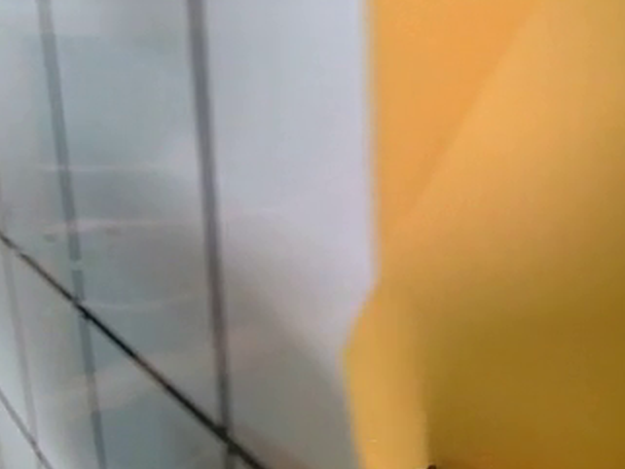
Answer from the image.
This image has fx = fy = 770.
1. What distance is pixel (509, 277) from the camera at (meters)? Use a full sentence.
Pixel (509, 277) has a depth from the camera of 0.083 meters.
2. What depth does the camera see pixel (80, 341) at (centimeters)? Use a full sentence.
Along the camera's viewing axis, pixel (80, 341) is 26.5 centimeters out.
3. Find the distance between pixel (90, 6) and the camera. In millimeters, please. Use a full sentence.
Pixel (90, 6) is at a depth of 198 millimeters.
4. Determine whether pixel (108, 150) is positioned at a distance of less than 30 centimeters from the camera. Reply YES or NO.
YES
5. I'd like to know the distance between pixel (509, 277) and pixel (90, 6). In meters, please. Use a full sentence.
The 3D distance between pixel (509, 277) and pixel (90, 6) comes to 0.151 meters.
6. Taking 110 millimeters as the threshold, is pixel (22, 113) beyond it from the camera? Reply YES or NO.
YES
